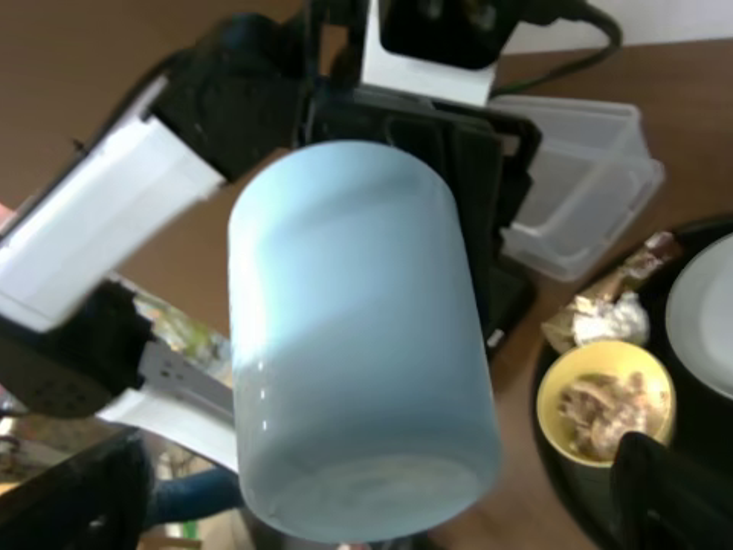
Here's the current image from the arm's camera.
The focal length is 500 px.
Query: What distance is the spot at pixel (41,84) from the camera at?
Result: ~70.7 cm.
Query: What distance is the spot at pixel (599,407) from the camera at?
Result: ~46.7 cm.
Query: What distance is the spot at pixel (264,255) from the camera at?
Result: ~12.2 cm.
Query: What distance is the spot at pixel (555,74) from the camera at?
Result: ~84.7 cm.
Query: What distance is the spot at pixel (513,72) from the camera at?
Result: ~95.4 cm.
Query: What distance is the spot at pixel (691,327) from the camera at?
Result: ~47.0 cm.
